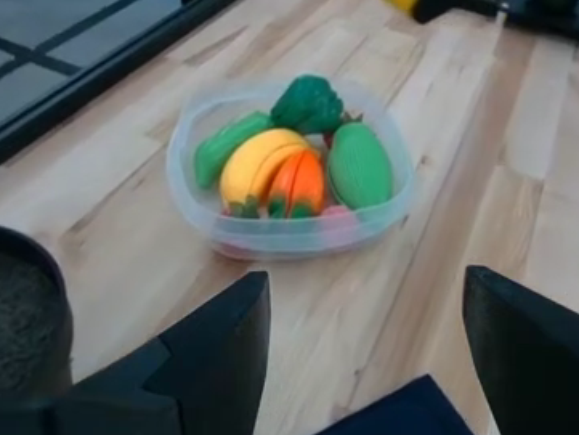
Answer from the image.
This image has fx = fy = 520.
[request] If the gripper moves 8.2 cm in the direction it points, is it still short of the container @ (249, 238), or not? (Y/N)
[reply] Y
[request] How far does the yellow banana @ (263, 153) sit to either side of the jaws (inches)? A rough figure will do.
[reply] 2 in left
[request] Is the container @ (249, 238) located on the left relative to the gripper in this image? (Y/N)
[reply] Y
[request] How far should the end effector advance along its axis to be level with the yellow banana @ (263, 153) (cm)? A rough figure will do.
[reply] around 28 cm
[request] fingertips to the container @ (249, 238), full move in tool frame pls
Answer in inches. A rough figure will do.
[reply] 2 in left, 3 in down, 8 in forward
